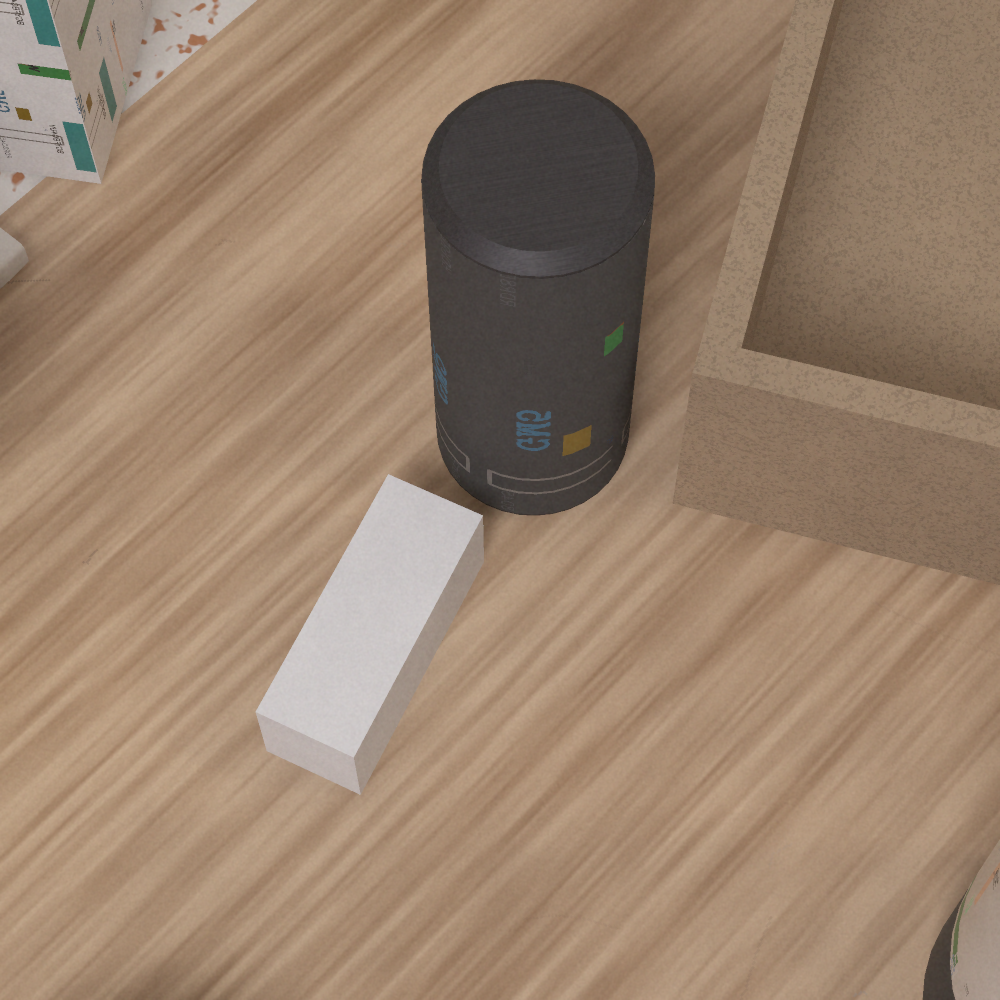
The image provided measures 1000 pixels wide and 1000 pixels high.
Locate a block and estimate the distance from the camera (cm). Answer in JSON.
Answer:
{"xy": [372, 634], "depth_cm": 58.4}

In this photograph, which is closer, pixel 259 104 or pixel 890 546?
pixel 890 546

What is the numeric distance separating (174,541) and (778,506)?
0.536 ft

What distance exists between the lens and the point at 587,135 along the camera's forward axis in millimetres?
523

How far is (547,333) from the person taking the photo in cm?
53.5

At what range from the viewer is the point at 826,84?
0.69 metres

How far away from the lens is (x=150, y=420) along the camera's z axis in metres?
0.64

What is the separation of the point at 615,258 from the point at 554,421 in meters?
0.07

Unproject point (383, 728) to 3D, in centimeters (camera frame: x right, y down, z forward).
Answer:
(-3.0, 5.8, 58.9)

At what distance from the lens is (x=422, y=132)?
0.68 m

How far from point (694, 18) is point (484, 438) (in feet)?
0.60

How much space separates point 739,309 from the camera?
572 millimetres

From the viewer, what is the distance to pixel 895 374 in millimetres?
645

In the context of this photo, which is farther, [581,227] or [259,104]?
[259,104]

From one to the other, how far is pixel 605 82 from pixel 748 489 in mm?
150

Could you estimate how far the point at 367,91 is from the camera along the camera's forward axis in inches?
27.18

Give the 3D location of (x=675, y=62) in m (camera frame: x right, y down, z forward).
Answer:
(0.053, -0.132, 0.694)

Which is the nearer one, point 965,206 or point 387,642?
point 387,642
